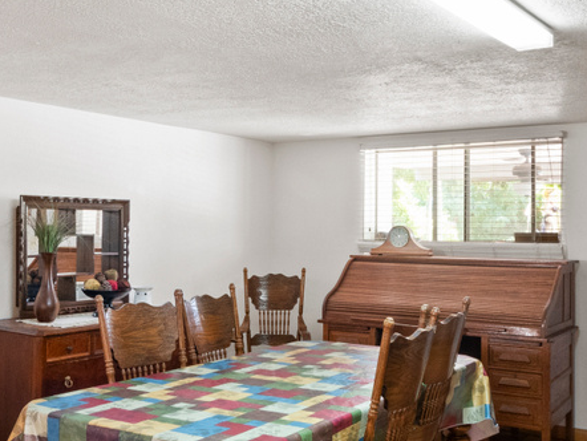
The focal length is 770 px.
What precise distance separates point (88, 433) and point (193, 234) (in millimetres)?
3273

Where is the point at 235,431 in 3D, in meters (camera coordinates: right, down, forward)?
(-0.17, 0.61, 2.21)

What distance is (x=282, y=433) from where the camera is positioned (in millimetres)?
2178

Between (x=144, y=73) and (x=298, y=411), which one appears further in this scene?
(x=144, y=73)

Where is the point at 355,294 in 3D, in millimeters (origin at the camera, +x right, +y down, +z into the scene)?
(418, 505, 5210)

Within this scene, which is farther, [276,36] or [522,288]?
[522,288]

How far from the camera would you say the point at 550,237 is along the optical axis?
16.7 ft

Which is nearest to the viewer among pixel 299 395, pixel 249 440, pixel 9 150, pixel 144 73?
pixel 249 440

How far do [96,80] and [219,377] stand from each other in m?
1.62

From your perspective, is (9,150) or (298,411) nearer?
(298,411)

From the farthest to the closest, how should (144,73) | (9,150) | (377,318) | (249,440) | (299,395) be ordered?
(377,318) → (9,150) → (144,73) → (299,395) → (249,440)

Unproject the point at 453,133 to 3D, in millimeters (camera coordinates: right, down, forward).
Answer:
(1110, -597, 5407)

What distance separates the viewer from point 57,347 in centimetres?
382

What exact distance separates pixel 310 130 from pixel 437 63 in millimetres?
2239

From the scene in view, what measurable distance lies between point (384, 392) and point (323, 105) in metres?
2.30

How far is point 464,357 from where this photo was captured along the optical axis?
138 inches

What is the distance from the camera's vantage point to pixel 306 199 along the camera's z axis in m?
6.11

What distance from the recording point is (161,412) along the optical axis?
2.41m

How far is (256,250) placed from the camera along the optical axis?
6.12 metres

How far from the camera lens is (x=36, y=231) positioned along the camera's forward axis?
4.30 metres

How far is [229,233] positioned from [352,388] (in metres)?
3.13

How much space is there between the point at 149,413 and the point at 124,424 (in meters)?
0.15

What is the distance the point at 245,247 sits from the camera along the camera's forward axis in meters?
5.98
